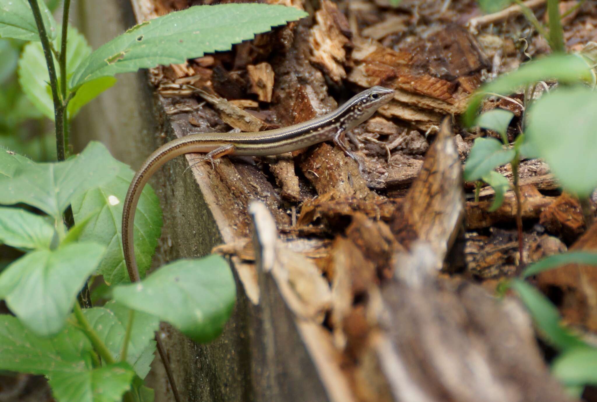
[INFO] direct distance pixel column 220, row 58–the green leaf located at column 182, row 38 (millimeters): 107
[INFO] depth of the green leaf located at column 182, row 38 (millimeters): 220
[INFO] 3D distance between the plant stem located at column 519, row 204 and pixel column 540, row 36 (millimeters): 159
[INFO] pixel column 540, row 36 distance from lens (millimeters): 325
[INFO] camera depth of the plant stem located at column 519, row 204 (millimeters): 202
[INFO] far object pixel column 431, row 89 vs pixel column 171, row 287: pixel column 431, row 89
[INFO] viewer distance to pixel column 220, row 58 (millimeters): 326
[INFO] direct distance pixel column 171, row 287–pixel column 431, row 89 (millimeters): 175
